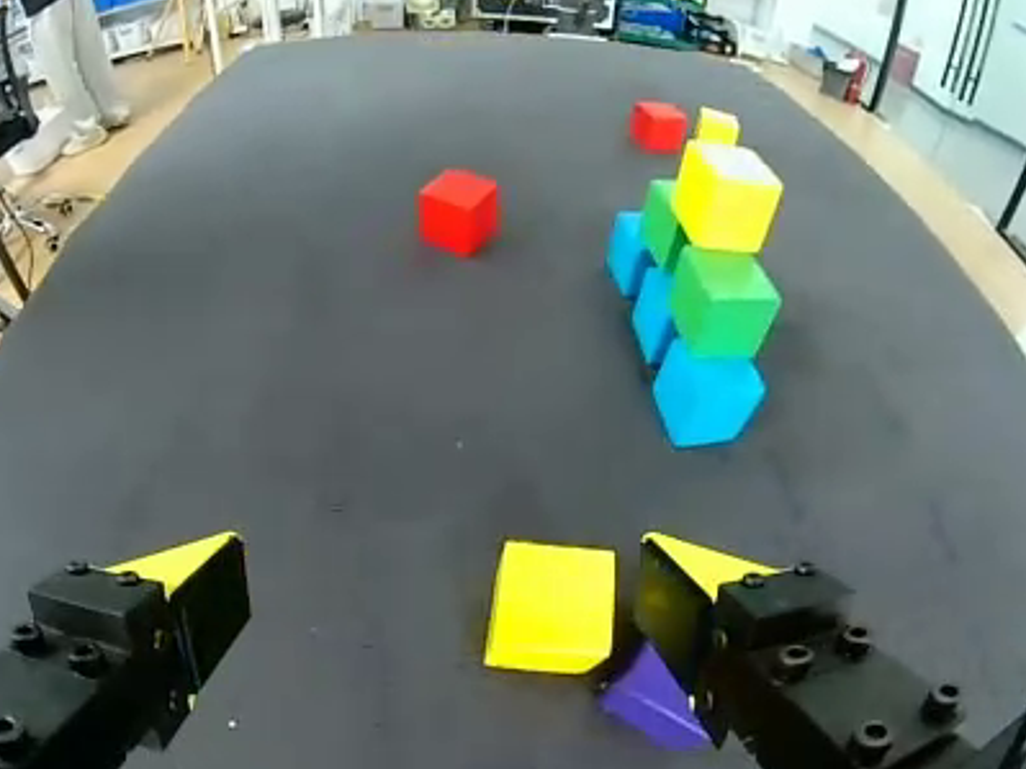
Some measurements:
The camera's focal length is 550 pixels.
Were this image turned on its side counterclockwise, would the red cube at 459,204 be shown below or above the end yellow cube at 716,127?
below

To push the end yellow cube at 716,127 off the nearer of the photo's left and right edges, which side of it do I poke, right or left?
left

